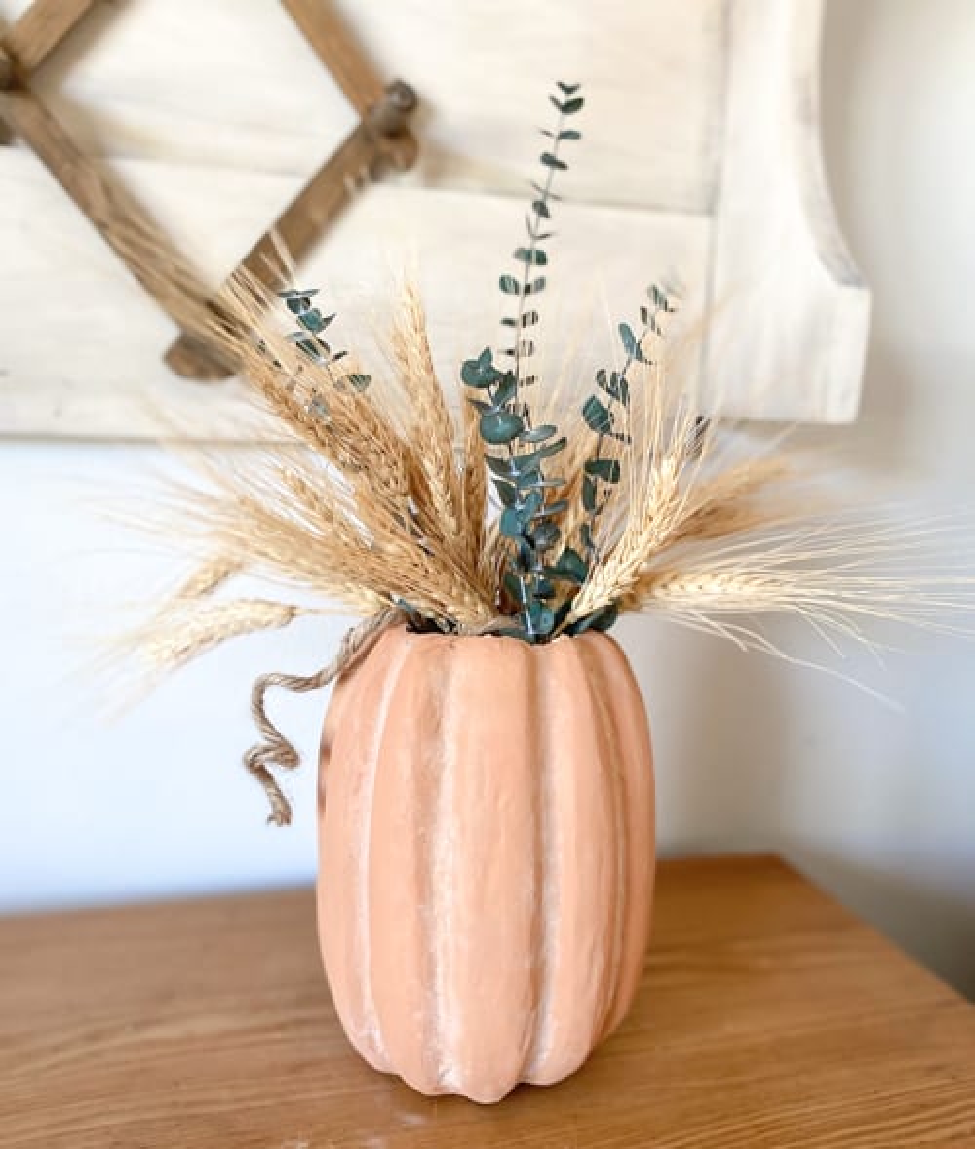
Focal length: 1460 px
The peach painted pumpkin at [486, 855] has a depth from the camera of 687mm.
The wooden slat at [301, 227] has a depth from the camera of 860mm.
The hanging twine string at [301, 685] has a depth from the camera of 754mm.
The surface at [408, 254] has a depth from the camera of 851mm.
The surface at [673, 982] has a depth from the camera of 857mm.
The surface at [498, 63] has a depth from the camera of 884mm.
